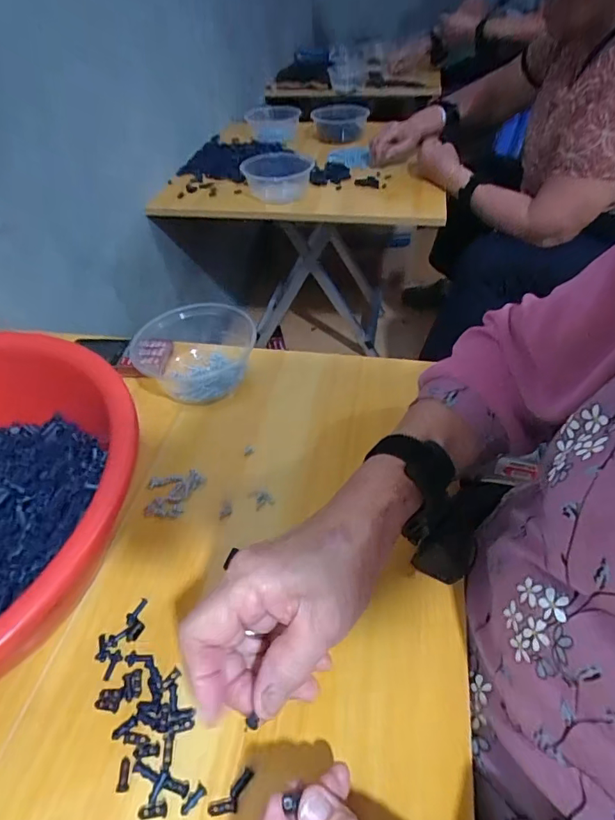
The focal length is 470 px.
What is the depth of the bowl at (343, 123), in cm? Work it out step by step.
Edges: (310, 117), (368, 117)
Physical size ≈ 14.9 cm
Size in pixels = 368 − 310 = 58 px
Depth = focal length × physical size / size in pixels = 470 × 14.9 / 58 = 120.7 cm
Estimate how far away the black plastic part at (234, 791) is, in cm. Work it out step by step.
Edges: (254, 772), (210, 816)
Physical size ≈ 3.8 cm
Size in pixels = √((254 − 210)² + (816 − 772)²) = 62 px
Depth = focal length × physical size / size in pixels = 470 × 3.8 / 62 = 28.8 cm
